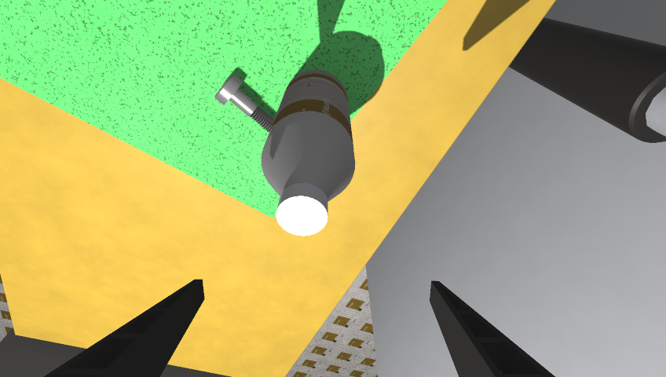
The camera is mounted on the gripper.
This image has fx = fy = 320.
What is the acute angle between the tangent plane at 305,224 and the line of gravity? 90°.
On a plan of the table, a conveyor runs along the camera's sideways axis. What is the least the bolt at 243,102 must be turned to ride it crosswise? 45°.
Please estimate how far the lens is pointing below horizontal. 55°.
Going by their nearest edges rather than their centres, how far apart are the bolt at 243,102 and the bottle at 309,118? 0.7 cm.
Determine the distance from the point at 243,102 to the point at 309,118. 13.2 cm.
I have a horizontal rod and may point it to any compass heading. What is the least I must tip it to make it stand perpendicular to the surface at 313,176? 29°.
